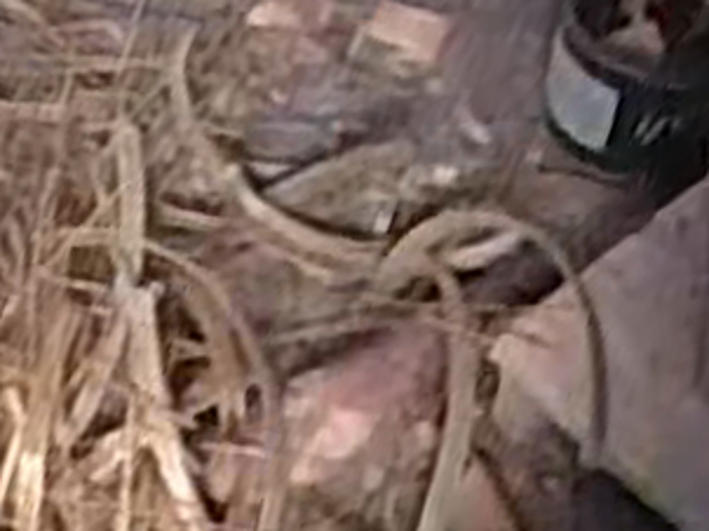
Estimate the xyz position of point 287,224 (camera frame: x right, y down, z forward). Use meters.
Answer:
(-0.038, -0.023, 1.010)

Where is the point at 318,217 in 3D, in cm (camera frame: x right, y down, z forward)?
(-2.1, -2.8, 101.9)

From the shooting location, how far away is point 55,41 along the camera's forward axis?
1.052m

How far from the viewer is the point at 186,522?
886 millimetres

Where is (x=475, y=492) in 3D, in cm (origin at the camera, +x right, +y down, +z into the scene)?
(6.2, 11.8, 94.1)

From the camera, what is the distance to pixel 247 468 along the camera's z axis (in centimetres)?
91.0

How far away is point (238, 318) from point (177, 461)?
9.9cm

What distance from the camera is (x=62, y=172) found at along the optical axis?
0.998 metres

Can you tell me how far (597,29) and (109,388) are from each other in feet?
1.127

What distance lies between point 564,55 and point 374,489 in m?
0.267

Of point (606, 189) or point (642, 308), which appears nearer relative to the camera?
point (642, 308)

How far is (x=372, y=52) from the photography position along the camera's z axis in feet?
3.588

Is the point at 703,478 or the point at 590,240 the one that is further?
the point at 590,240

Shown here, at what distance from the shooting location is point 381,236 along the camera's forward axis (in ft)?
3.344

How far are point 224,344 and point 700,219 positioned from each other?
0.832ft

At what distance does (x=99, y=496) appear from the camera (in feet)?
2.932

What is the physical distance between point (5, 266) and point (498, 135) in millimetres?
302

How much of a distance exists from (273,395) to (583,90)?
0.247m

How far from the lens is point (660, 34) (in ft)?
3.322

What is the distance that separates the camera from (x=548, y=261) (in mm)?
997

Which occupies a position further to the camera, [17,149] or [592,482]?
[17,149]
